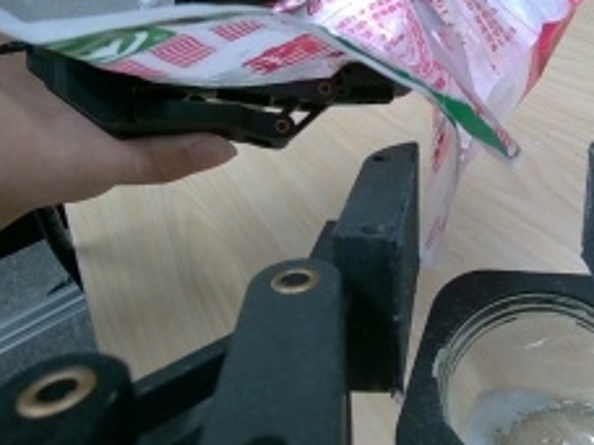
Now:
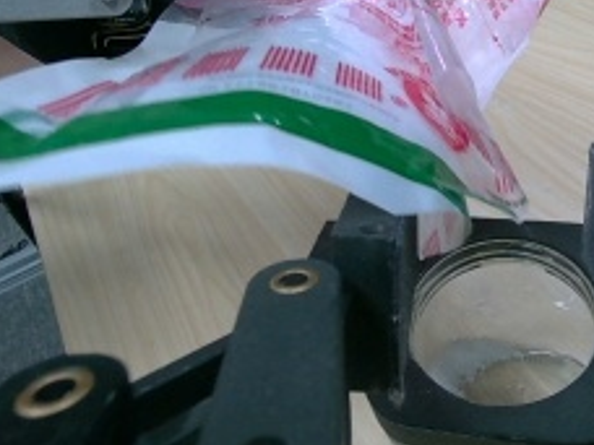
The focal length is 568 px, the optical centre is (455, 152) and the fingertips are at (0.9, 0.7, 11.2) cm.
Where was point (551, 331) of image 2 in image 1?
[587, 381]
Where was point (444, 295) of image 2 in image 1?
[480, 346]
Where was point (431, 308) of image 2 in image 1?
[465, 362]
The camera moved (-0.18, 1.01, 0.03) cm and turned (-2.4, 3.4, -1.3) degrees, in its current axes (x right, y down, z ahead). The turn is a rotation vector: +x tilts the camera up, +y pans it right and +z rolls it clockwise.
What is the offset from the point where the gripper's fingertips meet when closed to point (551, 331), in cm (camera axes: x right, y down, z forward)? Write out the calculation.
Match in image 1: (587, 381)
Lens distortion: small
With the camera's turn undone = (587, 381) rotated by (2.4, -3.4, 1.3) degrees = (545, 354)
Shift in y = 354 - 331 = 23 px
Pixels from centre = 354 - 152 = 202 px
Depth = (focal length * move down - pixels from centre * move ahead) / shift = (568 * 1.01 - 202 * 0.03) / 23 = (573.68 - 6.06) / 23 = 567.62 / 23 = 24.7 cm
Right of the camera = (x - centre x) * depth / focal length = (551 - 455) * 24.7 / 568 = 4.2 cm
Down from the camera = (y - centre y) * depth / focal length = (331 - 152) * 24.7 / 568 = 7.8 cm
Offset = (right, down, depth) - fingertips = (4.2, 7.8, 24.7) - (0.9, 0.7, 11.2) = (3.3, 7.1, 13.5) cm
Between the fingers? no
